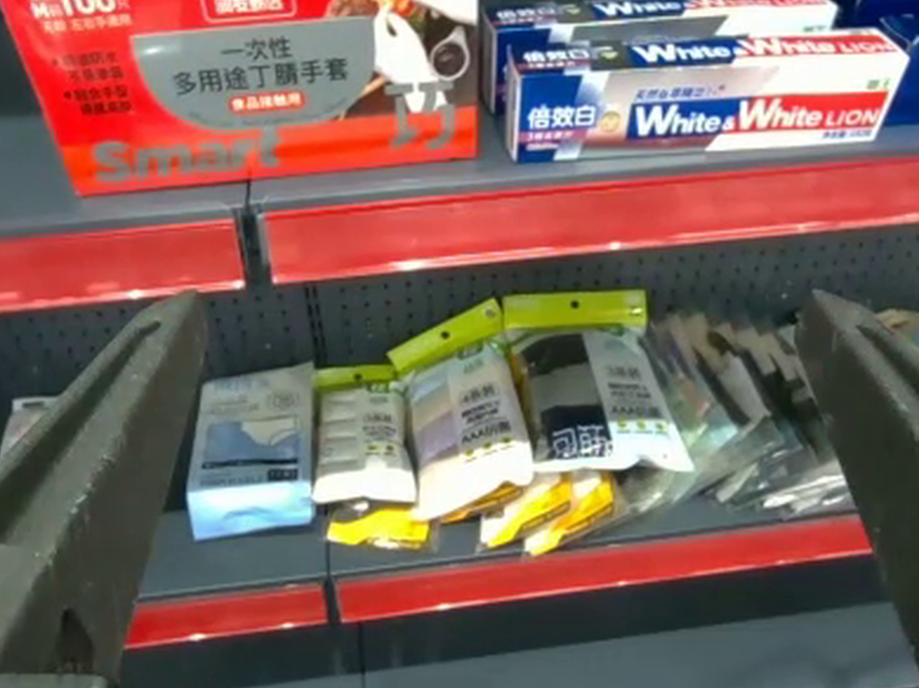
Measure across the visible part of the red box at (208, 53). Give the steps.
True size ≈ 22.8 cm
Edge pixels: (25, 67), (474, 35)
Apparent size = √((474 − 25)² + (67 − 35)²) = 450 px
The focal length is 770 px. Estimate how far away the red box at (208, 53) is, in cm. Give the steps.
Distance = focal length × true size / apparent size = 770 × 22.8 / 450 = 39.0 cm
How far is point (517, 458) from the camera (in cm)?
70.3
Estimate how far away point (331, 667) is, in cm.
102.8
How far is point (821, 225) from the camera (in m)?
0.44
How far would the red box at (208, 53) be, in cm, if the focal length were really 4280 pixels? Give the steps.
Distance = focal length × true size / apparent size = 4280 × 22.8 / 450 = 216.9 cm
